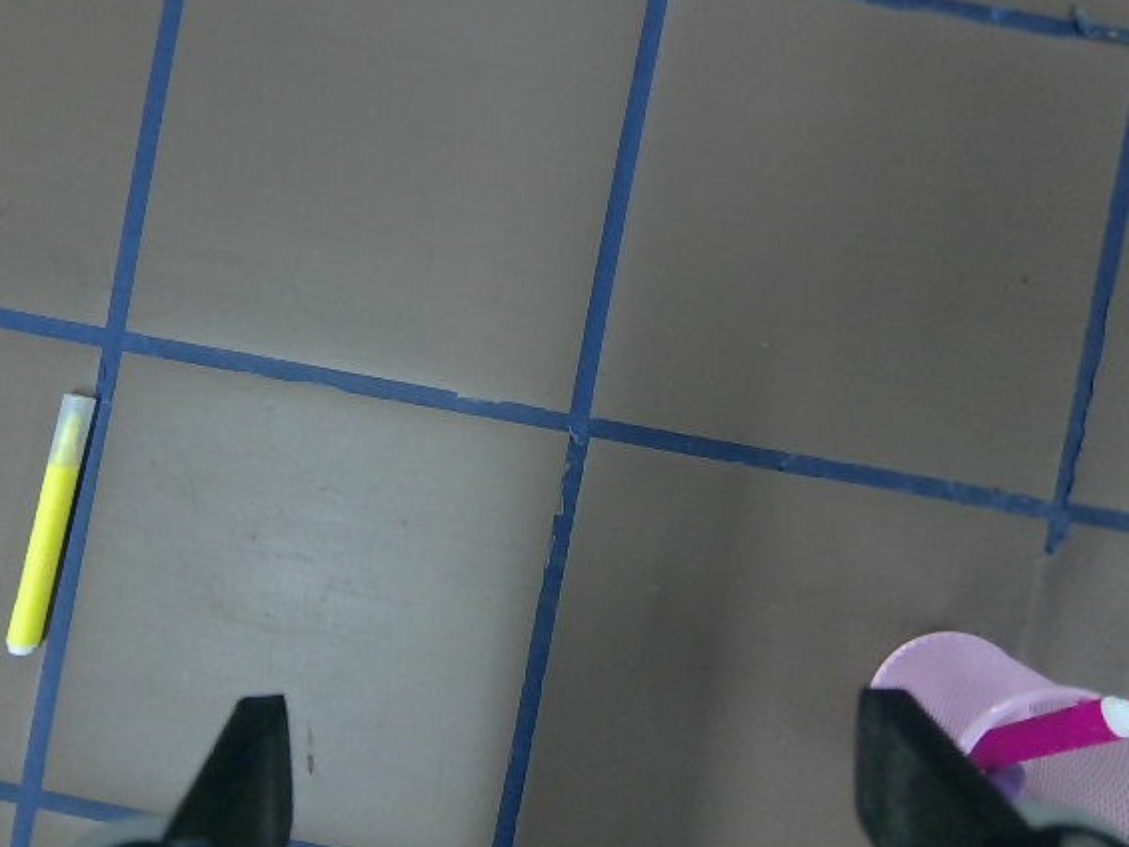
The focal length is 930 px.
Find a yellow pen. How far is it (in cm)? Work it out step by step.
Location: (50, 526)
Endpoints: (20, 654), (80, 397)
Span in the image = √((80 − 20)² + (654 − 397)²) = 264 px
True span ≈ 13.1 cm
Distance from the camera = focal length × true span / span in the image = 930 × 13.1 / 264 = 46.1 cm
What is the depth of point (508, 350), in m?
0.47
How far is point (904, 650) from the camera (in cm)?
45.9
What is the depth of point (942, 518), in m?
0.46
